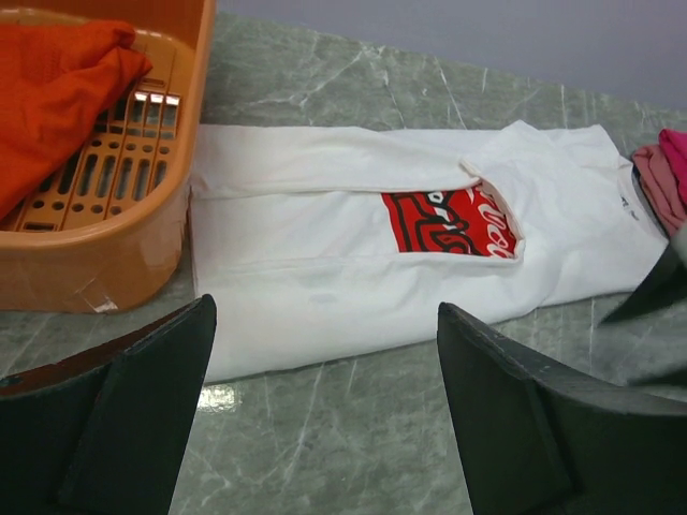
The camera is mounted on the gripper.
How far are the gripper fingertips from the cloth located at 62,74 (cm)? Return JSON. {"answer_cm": 39.4}
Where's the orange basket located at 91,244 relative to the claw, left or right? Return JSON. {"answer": "left"}
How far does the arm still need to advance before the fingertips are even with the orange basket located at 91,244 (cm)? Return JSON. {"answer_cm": 6.3}
